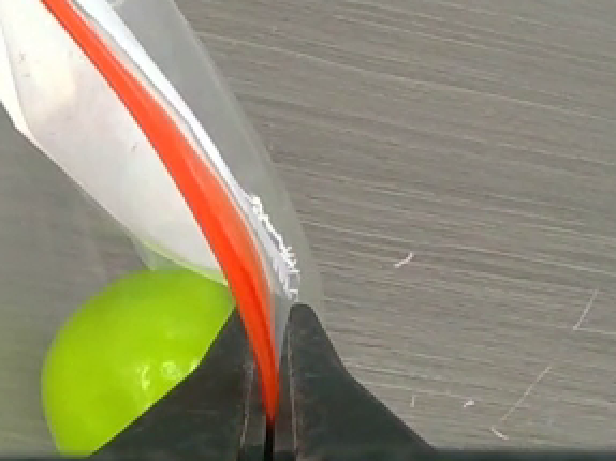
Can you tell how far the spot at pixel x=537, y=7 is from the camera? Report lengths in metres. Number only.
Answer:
0.495
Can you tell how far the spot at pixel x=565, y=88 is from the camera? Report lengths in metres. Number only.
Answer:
0.472
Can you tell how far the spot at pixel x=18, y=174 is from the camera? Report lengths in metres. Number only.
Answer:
0.382
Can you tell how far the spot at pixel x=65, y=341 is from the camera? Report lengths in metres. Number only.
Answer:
0.271
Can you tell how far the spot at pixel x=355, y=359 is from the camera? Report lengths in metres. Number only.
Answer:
0.376
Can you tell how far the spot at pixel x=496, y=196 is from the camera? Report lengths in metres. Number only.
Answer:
0.431
